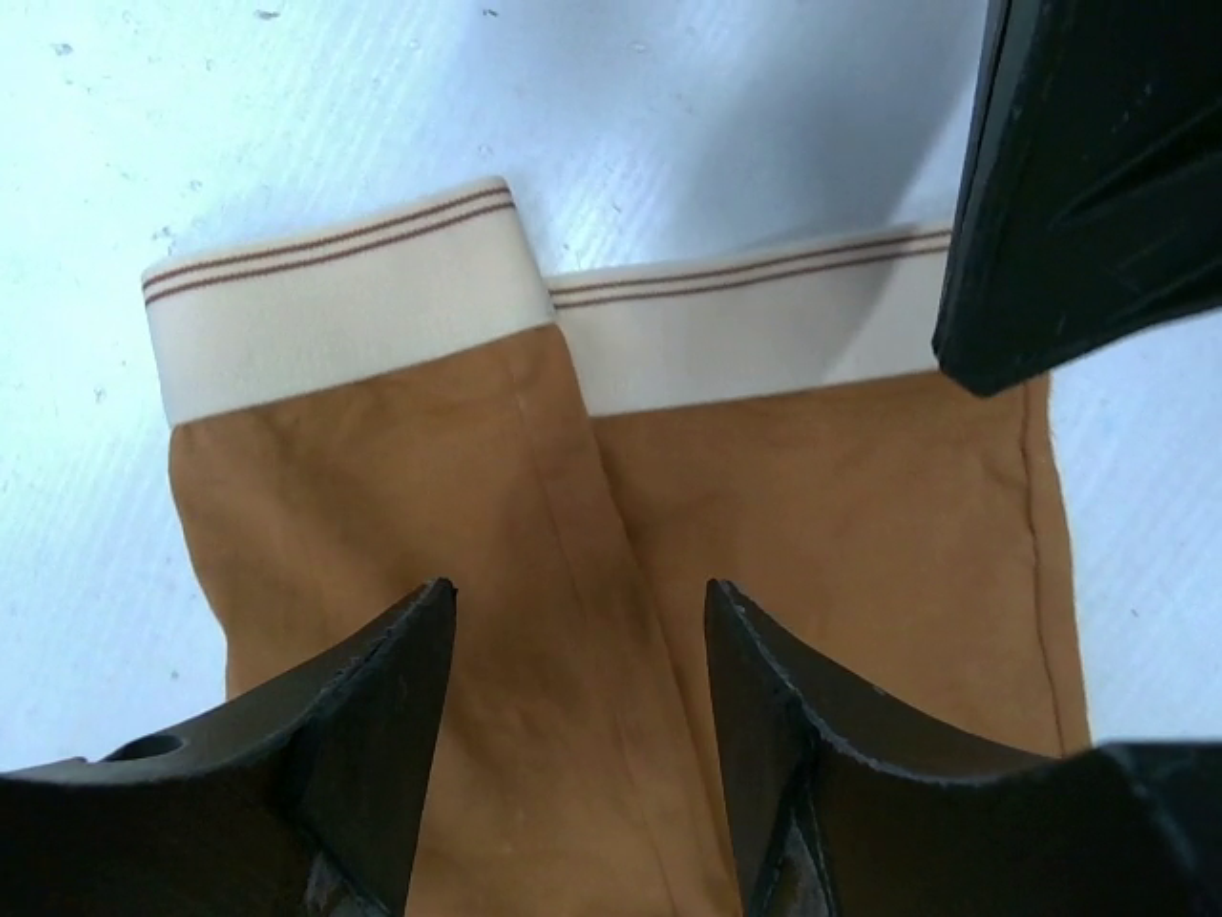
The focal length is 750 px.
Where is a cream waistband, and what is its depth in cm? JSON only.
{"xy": [426, 281], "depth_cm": 17.6}
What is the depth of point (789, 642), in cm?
10.8
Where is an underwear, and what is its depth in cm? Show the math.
Position in the image: (401, 409)
Opposite edges: (210, 605), (1057, 484)
Size in the image = sqrt((1057 - 210)**2 + (605 - 484)**2) = 856 px
Actual size ~ 21.1 cm
Distance = focal length * actual size / size in the image = 750 * 21.1 / 856 = 18.5 cm
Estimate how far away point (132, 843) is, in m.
0.048
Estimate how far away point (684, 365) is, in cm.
18.8
